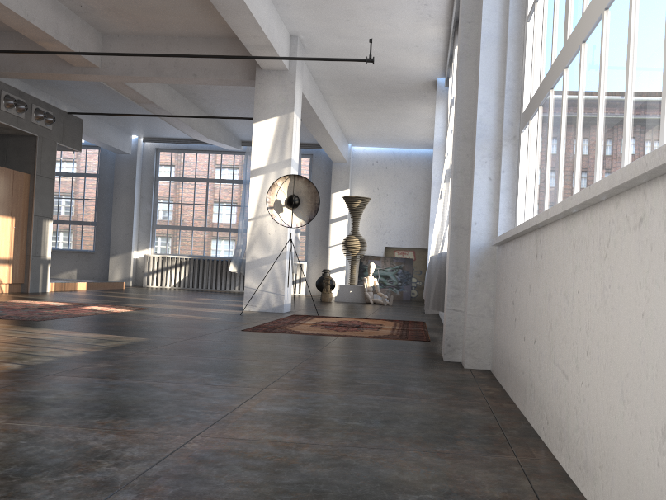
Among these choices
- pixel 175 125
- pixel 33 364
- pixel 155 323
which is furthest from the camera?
pixel 175 125

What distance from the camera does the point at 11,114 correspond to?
12.1 metres

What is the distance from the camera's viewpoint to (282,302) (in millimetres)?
10465

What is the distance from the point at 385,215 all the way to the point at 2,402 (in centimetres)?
1654

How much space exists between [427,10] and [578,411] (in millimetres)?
7941

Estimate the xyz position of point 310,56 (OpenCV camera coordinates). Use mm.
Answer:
(-345, -3021, 11536)

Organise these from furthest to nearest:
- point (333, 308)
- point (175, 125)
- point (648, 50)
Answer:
point (175, 125), point (333, 308), point (648, 50)

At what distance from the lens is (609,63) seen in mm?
2466

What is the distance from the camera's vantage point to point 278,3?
9371 millimetres

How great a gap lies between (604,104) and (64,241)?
1957cm

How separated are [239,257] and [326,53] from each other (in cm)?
871

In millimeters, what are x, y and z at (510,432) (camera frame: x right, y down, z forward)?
(695, 716, 2812)

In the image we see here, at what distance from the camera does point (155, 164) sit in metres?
20.0

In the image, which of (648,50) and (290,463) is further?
(290,463)

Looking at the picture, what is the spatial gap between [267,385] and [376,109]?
38.5 feet

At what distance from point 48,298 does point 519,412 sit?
9.59 meters

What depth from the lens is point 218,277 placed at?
19.4 meters

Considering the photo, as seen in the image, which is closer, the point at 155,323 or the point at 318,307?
the point at 155,323

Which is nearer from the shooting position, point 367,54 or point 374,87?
point 367,54

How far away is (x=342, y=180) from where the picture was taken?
1905 centimetres

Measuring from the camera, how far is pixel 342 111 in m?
15.3

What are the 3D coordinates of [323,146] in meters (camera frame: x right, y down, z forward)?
(-0.22, -2.34, 16.66)

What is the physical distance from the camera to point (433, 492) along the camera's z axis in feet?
6.50
